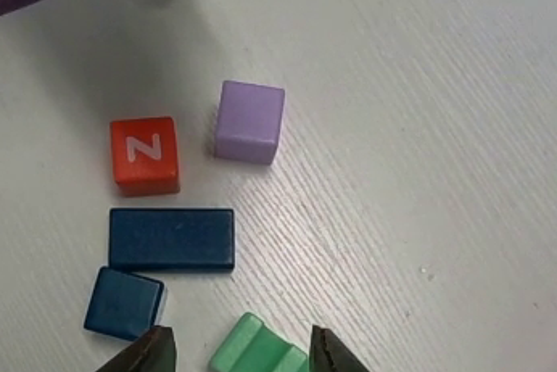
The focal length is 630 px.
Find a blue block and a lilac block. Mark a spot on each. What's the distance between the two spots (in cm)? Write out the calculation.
Blue block: at (150, 239), depth ≈ 30.0 cm
Lilac block: at (251, 110), depth ≈ 29.6 cm
Offset across the image ≈ 7.7 cm
Depth offset = 30.0 − 29.6 = 0.4 cm
Total distance = √(offset across the image² + depth offset²) = √(7.7² + 0.4²) = 7.7 cm
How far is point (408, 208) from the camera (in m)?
0.329
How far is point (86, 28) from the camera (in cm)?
32.6
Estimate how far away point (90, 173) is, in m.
0.316
